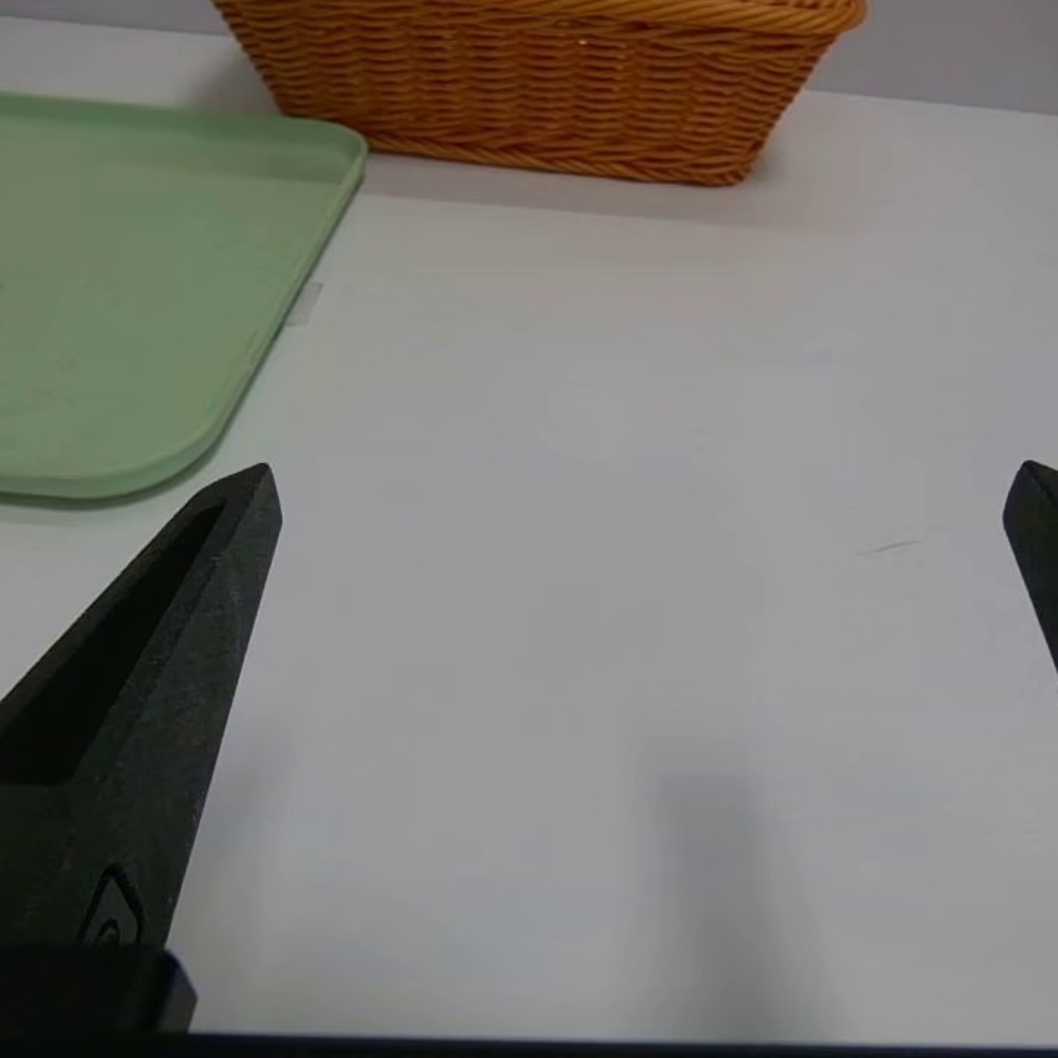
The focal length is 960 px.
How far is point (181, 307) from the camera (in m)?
0.339
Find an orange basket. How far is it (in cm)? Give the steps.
Location: (638, 90)
Opposite edges: (271, 92), (797, 92)
Apparent span = 797 - 271 = 526 px
Physical span ~ 23.9 cm
Distance = focal length * physical span / apparent span = 960 * 23.9 / 526 = 43.6 cm
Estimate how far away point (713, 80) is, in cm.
40.4
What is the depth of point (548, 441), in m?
0.300
